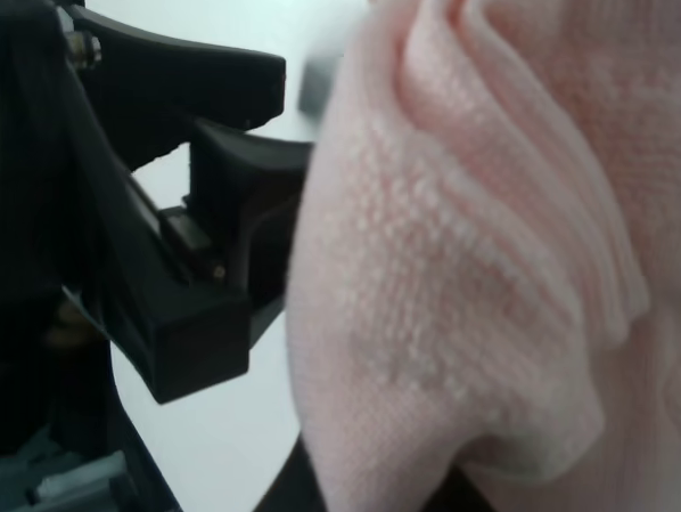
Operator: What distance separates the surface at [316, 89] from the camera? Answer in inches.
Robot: 9.0
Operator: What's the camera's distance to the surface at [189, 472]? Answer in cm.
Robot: 42.5
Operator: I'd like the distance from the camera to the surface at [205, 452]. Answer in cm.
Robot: 39.2
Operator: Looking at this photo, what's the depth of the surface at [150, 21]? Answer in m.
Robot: 0.328
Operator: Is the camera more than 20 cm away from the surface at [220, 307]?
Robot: no
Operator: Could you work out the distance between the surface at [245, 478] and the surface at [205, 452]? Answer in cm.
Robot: 5.1
